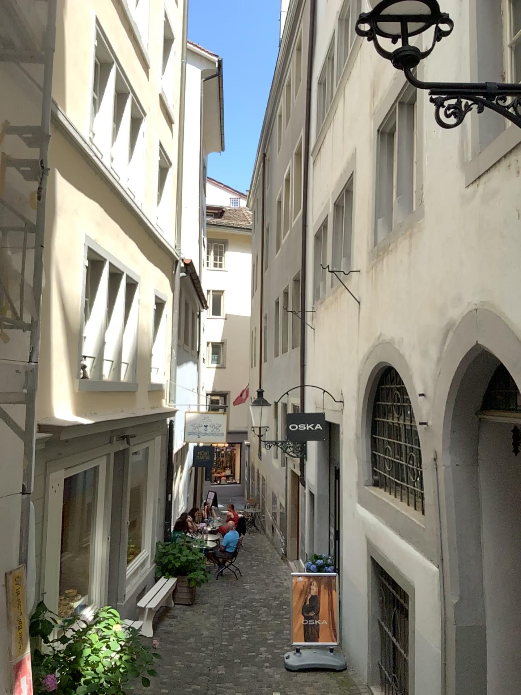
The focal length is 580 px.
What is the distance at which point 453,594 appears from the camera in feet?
14.8

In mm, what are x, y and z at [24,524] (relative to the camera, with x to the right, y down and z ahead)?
(-1300, 978, 3189)

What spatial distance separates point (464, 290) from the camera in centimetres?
412

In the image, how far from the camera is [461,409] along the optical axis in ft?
14.6

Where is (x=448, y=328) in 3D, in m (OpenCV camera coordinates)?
(1.40, -0.13, 4.38)

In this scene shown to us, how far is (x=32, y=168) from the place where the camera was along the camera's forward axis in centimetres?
291

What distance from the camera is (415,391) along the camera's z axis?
16.2 ft

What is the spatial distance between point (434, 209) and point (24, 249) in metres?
3.18

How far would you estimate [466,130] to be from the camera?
13.5 feet

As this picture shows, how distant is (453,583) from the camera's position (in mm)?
4520

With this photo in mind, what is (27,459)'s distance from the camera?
3.21 metres

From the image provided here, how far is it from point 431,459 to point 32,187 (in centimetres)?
352

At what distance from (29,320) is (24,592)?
149cm

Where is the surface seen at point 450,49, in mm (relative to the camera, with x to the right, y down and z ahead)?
(1464, -2299, 4512)

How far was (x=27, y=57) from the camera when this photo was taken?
3117 mm
